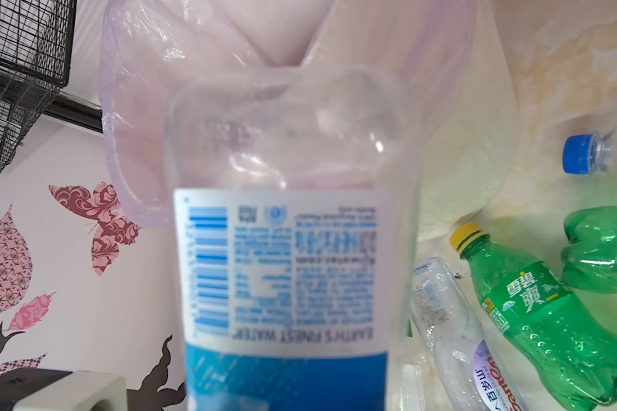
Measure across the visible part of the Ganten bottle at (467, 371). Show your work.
Actual size ≈ 5.8 cm
Edges: (442, 384), (495, 357)
Apparent size = √((495 − 442)² + (384 − 357)²) = 59 px
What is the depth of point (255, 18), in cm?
33.9
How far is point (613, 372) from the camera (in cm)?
23.3
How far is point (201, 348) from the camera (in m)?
0.07
